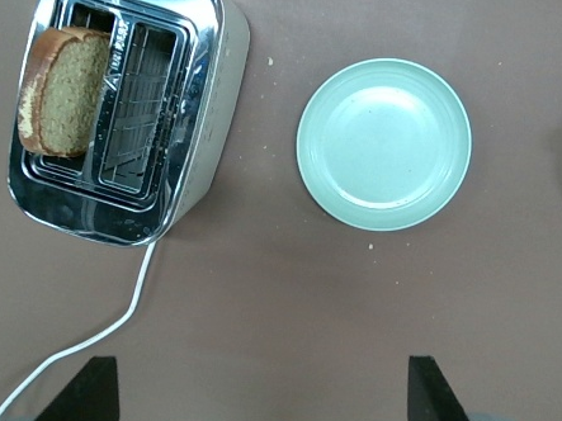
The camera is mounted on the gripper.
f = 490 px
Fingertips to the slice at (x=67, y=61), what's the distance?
approx. 30.6 cm
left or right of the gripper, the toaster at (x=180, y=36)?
left
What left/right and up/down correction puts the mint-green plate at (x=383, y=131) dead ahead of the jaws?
right by 11.2 cm, up by 8.3 cm
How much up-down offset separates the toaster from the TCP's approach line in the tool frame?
up by 15.7 cm
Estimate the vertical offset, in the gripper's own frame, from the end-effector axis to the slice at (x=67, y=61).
up by 13.4 cm
